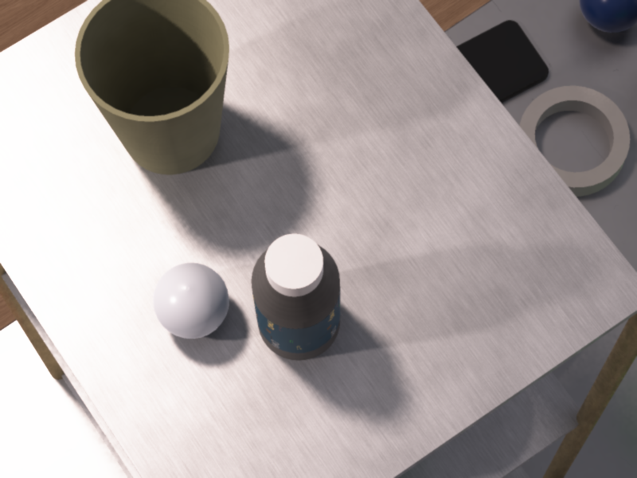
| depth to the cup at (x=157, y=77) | 979 millimeters |
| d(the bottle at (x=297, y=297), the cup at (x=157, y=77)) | 197 millimeters |
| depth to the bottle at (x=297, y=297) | 855 millimeters |
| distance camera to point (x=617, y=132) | 1587 millimeters |
